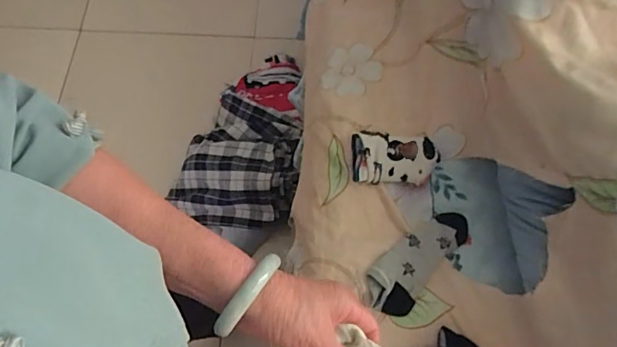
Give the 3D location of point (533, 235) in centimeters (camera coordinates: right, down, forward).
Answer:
(30.8, 8.4, 62.7)

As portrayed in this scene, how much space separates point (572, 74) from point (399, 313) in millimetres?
397

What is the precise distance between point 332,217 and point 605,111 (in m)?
0.398

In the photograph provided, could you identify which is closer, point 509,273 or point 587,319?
point 587,319

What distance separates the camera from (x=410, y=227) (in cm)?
71.2

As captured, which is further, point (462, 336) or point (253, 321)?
point (462, 336)

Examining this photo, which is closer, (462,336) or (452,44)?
(462,336)

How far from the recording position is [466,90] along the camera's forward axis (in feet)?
2.426

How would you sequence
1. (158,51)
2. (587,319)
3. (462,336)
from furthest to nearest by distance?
(158,51) > (462,336) > (587,319)

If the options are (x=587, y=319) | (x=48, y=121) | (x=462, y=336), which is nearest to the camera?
(x=48, y=121)

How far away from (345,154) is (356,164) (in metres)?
0.032

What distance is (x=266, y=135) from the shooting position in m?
1.207

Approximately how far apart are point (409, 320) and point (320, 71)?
47.0 cm

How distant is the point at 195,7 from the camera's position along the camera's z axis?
1.884 m

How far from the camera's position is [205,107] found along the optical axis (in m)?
1.534

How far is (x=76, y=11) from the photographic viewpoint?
154.8 cm

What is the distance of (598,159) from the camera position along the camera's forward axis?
53.3 centimetres

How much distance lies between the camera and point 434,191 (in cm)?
75.4

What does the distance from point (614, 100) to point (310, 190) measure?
1.488ft

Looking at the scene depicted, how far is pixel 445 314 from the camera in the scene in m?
0.673

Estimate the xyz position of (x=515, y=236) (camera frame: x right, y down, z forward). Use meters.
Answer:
(0.295, 0.089, 0.650)

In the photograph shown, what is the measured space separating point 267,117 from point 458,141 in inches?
23.51

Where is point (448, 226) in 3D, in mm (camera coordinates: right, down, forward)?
(219, 83, 718)
